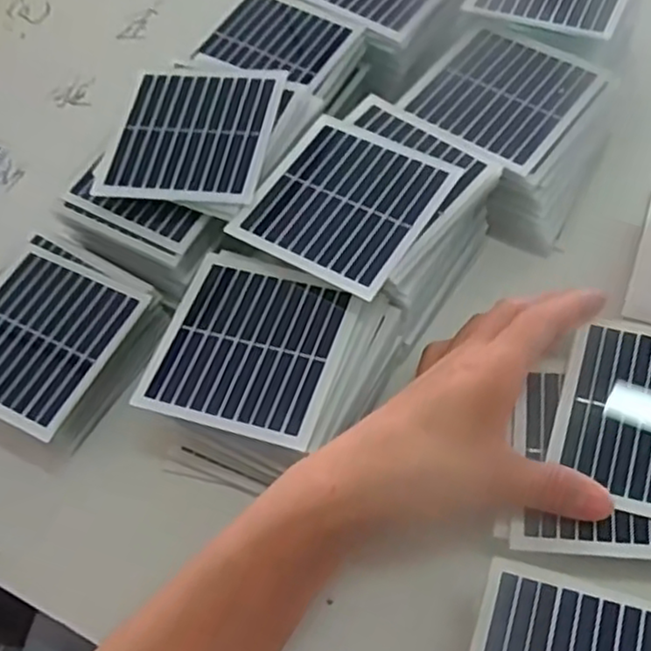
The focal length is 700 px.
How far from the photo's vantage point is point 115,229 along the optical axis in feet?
1.342

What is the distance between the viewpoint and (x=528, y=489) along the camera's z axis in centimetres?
28.0

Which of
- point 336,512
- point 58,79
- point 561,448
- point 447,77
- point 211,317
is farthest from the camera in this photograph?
point 58,79

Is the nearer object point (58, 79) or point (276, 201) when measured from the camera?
point (276, 201)

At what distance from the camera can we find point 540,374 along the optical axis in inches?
12.79

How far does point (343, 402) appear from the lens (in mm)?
330

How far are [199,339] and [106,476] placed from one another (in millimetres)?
111

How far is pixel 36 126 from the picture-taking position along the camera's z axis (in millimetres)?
524

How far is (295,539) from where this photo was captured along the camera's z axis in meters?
0.269

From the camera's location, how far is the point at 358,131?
1.280 ft

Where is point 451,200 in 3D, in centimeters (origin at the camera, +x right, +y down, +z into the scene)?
(6.6, -6.2, 35.6)

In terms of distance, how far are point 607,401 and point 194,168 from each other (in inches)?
9.70

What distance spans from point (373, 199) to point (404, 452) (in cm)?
14.6

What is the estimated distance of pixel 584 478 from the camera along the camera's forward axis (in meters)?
0.280

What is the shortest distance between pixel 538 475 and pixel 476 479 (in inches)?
1.05

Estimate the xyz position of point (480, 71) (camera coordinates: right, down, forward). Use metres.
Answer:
(0.093, -0.146, 0.411)

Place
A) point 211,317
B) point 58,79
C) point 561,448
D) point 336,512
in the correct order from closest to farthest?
point 336,512, point 561,448, point 211,317, point 58,79

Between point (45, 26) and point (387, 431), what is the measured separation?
0.474m

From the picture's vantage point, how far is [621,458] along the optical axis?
0.295 metres

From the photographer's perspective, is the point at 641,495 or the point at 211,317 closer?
the point at 641,495

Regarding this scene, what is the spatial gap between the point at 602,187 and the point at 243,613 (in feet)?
0.981

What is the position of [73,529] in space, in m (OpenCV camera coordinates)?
(-0.138, 0.116, 0.406)
